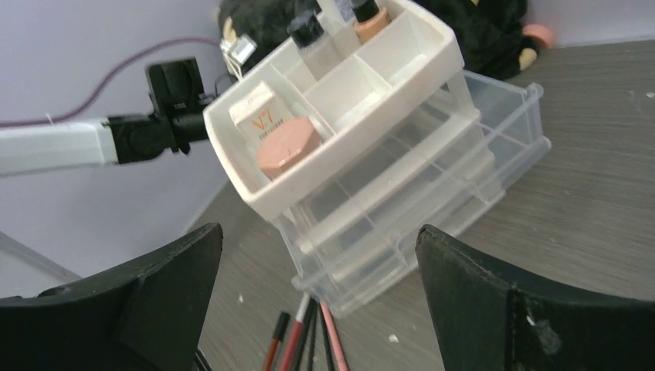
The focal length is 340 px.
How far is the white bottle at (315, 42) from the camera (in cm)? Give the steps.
True span ≈ 3.1 cm
Edge pixels: (300, 53), (328, 35)
Apparent span = √((328 - 300)² + (53 - 35)²) = 33 px
Depth = focal length · true span / apparent span = 340 · 3.1 / 33 = 31.9 cm
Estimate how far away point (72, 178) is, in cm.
70.6
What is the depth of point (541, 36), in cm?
51.1
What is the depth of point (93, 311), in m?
0.07
